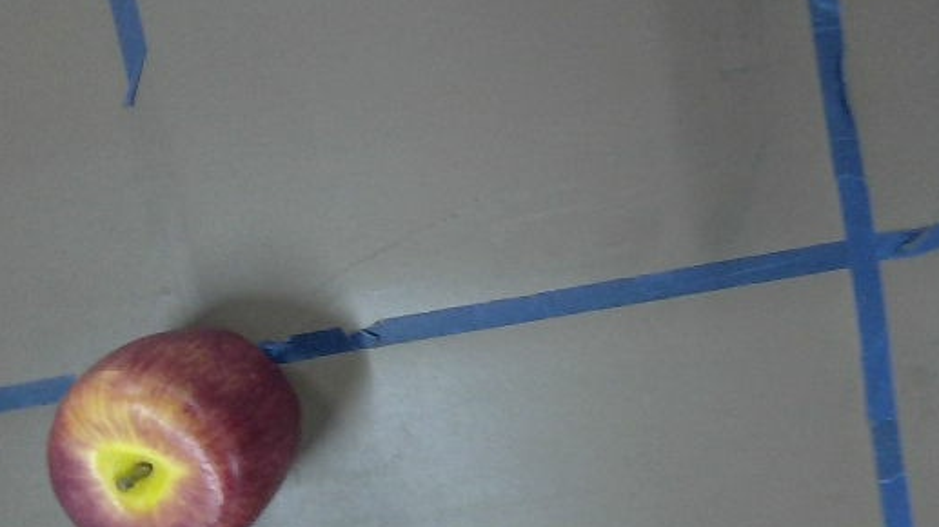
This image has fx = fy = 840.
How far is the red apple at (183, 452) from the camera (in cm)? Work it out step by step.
Actual size ~ 6.9 cm
Endpoints: (96, 365), (252, 521)
Apparent size = sqrt((252 - 96)**2 + (521 - 365)**2) = 221 px
Depth = focal length * actual size / apparent size = 840 * 6.9 / 221 = 26.2 cm
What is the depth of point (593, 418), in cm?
31.1
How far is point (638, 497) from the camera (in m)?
0.314
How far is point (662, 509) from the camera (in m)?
0.314
